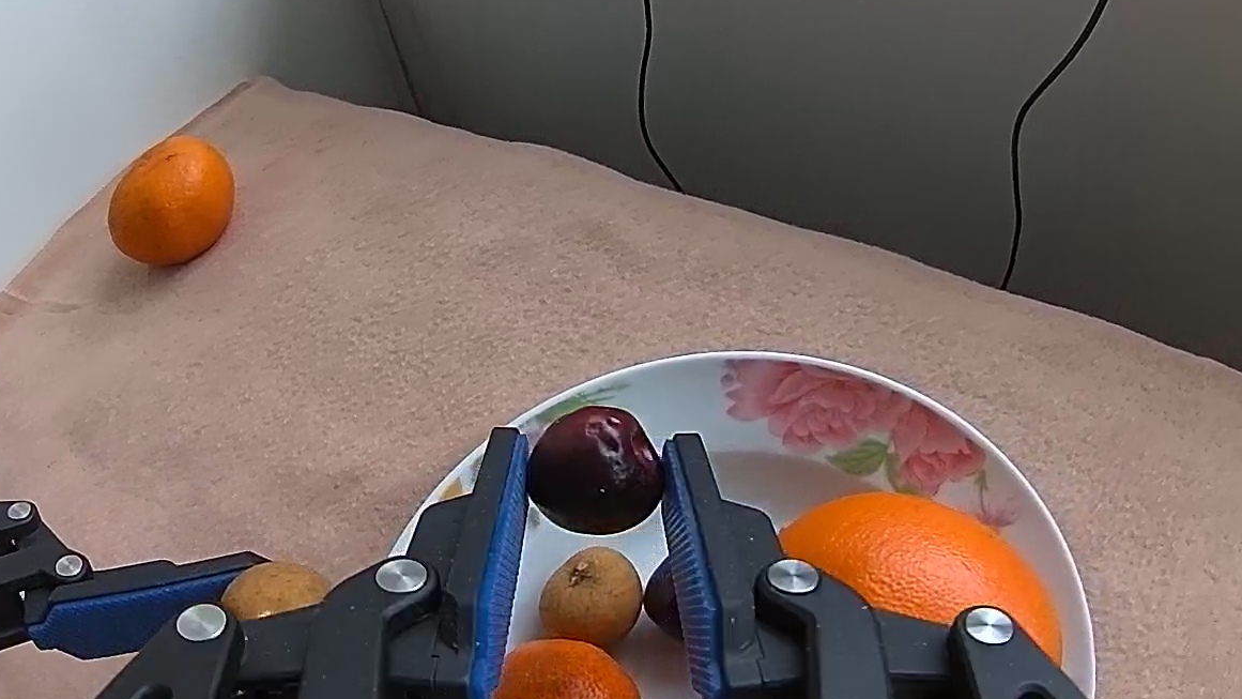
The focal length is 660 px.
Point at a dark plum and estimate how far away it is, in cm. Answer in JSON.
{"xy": [597, 480], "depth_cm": 10.8}
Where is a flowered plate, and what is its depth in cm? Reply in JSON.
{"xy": [794, 431], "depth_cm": 17.1}
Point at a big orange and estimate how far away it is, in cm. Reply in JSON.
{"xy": [918, 557], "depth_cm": 10.2}
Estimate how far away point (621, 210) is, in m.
0.272
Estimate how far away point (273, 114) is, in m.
0.386
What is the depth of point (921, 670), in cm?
6.3
